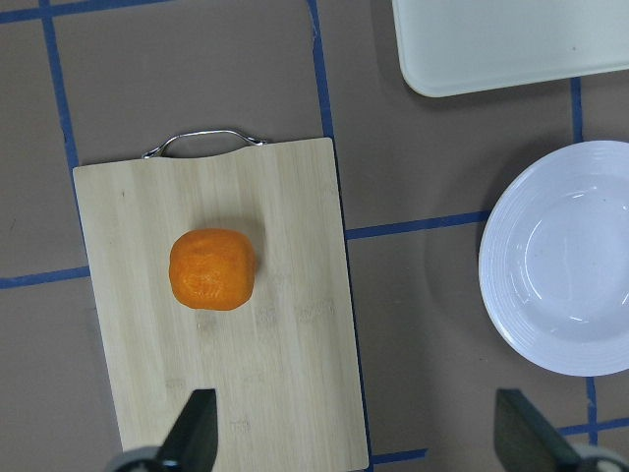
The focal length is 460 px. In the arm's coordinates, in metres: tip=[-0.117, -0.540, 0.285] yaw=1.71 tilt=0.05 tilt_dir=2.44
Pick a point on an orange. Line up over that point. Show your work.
Orange: pixel (212, 261)
Going straight down, the gripper lands at: (321, 274)
Gap right in the image ≈ -0.091 m
Gap up in the image ≈ 0.024 m
Image right, in the arm's axes = (cos(yaw), sin(yaw)) = (cos(1.71), sin(1.71)) = (-0.139, 0.990)
Image up, in the arm's axes = (-sin(yaw), cos(yaw)) = (-0.990, -0.139)
Move = gap right × image right + gap up × image up = -0.091 × (-0.139, 0.990) + 0.024 × (-0.990, -0.139) = (-0.011, -0.093) m
Target = tip + move = (-0.117, -0.540) + (-0.011, -0.093) = (-0.128, -0.633) m
Distance to move = √((-0.011)² + (-0.093)²) = 0.094 m
Lined up to begin with (within 0.02 m)? 0.094 ≥ 0.02, so no
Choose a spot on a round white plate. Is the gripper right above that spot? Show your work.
Round white plate: pixel (553, 260)
Going straight down, the gripper lands at: (321, 274)
Gap right in the image ≈ 0.231 m
Gap up in the image ≈ 0.006 m
Image right, in the arm's axes = (cos(yaw), sin(yaw)) = (cos(1.71), sin(1.71)) = (-0.139, 0.990)
Image up, in the arm's axes = (-sin(yaw), cos(yaw)) = (-0.990, -0.139)
Move = gap right × image right + gap up × image up = 0.231 × (-0.139, 0.990) + 0.006 × (-0.990, -0.139) = (-0.038, 0.228) m
Target = tip + move = (-0.117, -0.540) + (-0.038, 0.228) = (-0.155, -0.312) m
Distance to move = √((-0.038)² + 0.228²) = 0.231 m
Lined up (within 0.02 m)? 0.231 ≥ 0.02, so no
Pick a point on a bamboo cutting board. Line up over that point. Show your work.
Bamboo cutting board: pixel (276, 356)
Going straight down, the gripper lands at: (321, 274)
Gap right in the image ≈ -0.047 m
Gap up in the image ≈ -0.080 m
Image right, in the arm's axes = (cos(yaw), sin(yaw)) = (cos(1.71), sin(1.71)) = (-0.139, 0.990)
Image up, in the arm's axes = (-sin(yaw), cos(yaw)) = (-0.990, -0.139)
Move = gap right × image right + gap up × image up = -0.047 × (-0.139, 0.990) + (-0.080) × (-0.990, -0.139) = (0.086, -0.035) m
Target = tip + move = (-0.117, -0.540) + (0.086, -0.035) = (-0.031, -0.575) m
Distance to move = √(0.086² + (-0.035)²) = 0.093 m
Lined up to begin with (within 0.02 m)? 0.093 ≥ 0.02, so no
